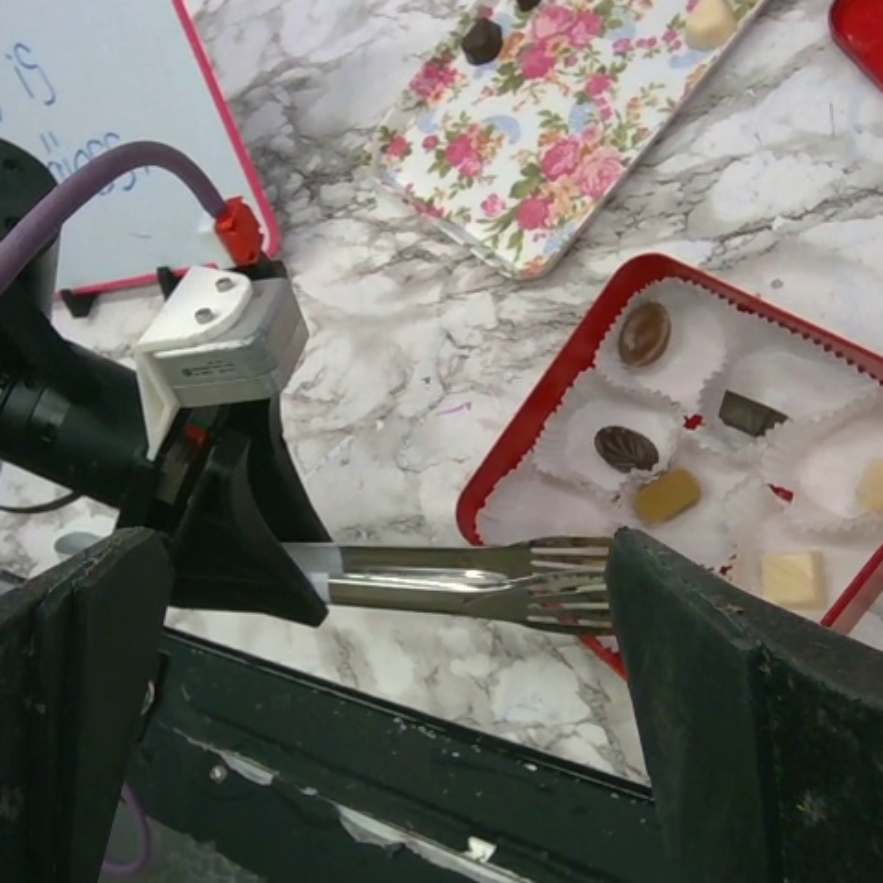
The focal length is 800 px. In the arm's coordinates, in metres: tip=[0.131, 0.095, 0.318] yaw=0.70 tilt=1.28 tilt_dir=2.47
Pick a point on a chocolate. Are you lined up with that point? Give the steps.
Chocolate: pixel (626, 449)
Going straight down, the gripper lands at: (749, 665)
Error right in the picture ≈ -0.046 m
Error up in the picture ≈ 0.119 m
Picture right, in the arm's axes = (cos(yaw), sin(yaw)) = (cos(0.70), sin(0.70)) = (0.765, 0.644)
Picture up, in the arm's axes = (-sin(yaw), cos(yaw)) = (-0.644, 0.765)
Move = error right × picture right + error up × picture up = -0.046 × (0.765, 0.644) + 0.119 × (-0.644, 0.765) = (-0.112, 0.061) m
Target = tip + move = (0.131, 0.095) + (-0.112, 0.061) = (0.019, 0.156) m
Distance to move = √((-0.112)² + 0.061²) = 0.128 m
Lined up (within 0.02 m)? 0.128 ≥ 0.02, so no
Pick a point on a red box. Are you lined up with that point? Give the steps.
Red box: pixel (652, 267)
Going straight down, the gripper lands at: (749, 665)
Error right in the picture ≈ -0.010 m
Error up in the picture ≈ 0.205 m
Picture right, in the arm's axes = (cos(yaw), sin(yaw)) = (cos(0.70), sin(0.70)) = (0.765, 0.644)
Picture up, in the arm's axes = (-sin(yaw), cos(yaw)) = (-0.644, 0.765)
Move = error right × picture right + error up × picture up = -0.010 × (0.765, 0.644) + 0.205 × (-0.644, 0.765) = (-0.140, 0.150) m
Target = tip + move = (0.131, 0.095) + (-0.140, 0.150) = (-0.009, 0.245) m
Distance to move = √((-0.140)² + 0.150²) = 0.205 m
Lined up (within 0.02 m)? 0.205 ≥ 0.02, so no
